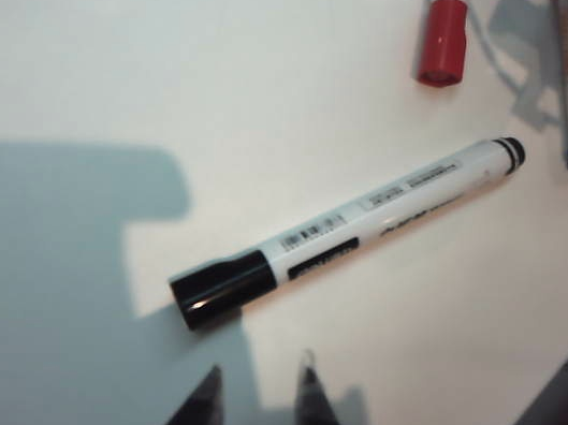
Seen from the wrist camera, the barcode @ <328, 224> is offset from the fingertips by 1.5 centimeters to the right.
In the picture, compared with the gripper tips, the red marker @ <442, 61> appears higher.
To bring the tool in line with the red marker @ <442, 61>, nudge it right.
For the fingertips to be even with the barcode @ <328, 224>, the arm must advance 7.8 centimeters.
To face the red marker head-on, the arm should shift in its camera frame up.
